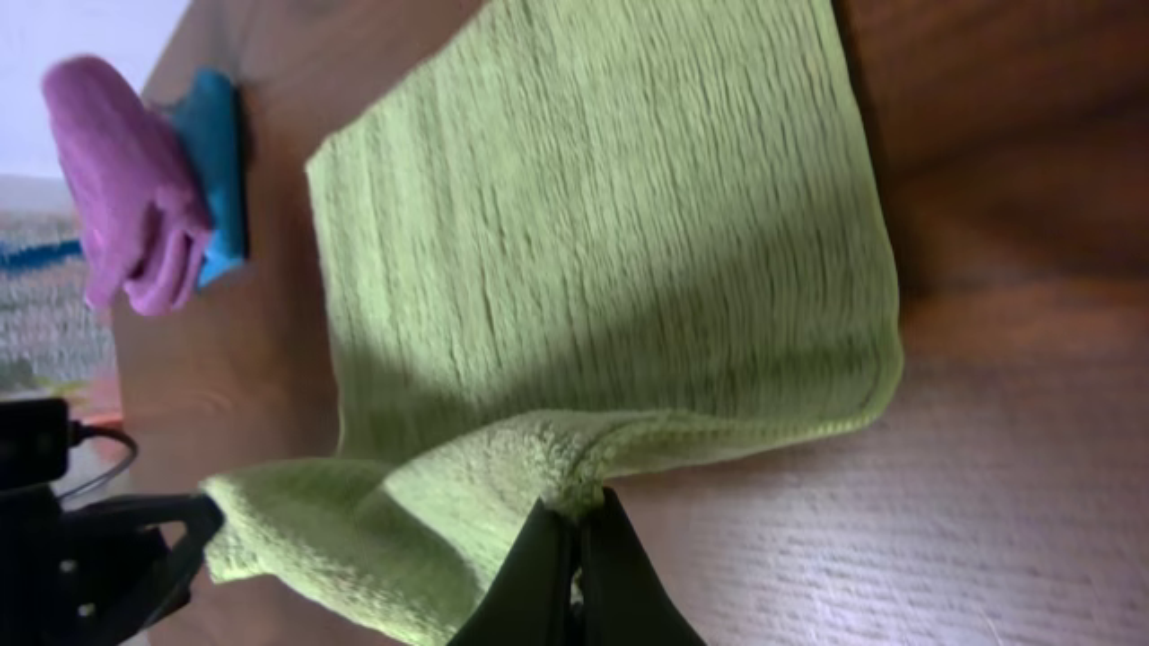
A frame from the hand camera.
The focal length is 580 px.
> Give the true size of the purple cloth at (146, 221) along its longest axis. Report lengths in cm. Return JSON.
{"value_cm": 19.3}
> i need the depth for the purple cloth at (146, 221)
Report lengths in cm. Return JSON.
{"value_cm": 40.1}
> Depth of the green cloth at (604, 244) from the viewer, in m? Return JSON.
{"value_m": 0.199}
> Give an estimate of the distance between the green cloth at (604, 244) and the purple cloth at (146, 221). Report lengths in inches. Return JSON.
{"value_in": 14.5}
